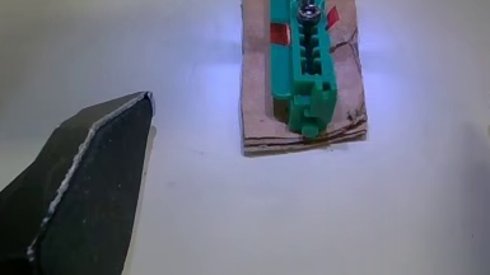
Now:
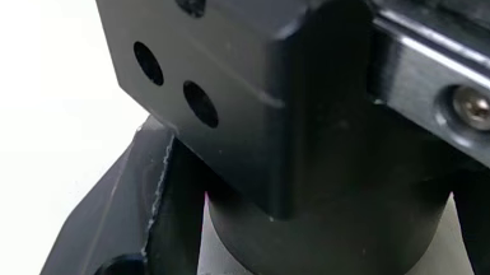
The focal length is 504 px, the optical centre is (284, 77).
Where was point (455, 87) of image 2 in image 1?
moved
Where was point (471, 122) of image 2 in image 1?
moved
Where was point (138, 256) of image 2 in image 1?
moved
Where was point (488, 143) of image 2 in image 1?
moved
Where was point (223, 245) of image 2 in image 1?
out of view
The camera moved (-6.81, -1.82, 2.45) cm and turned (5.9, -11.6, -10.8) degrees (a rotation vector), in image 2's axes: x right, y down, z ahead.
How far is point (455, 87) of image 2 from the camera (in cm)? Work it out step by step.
Match in image 1: it moved, so can't triangulate
Depth by eye: about 5.1 cm
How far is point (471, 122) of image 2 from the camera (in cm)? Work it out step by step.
Match in image 1: it moved, so can't triangulate
Depth by eye: about 5.1 cm
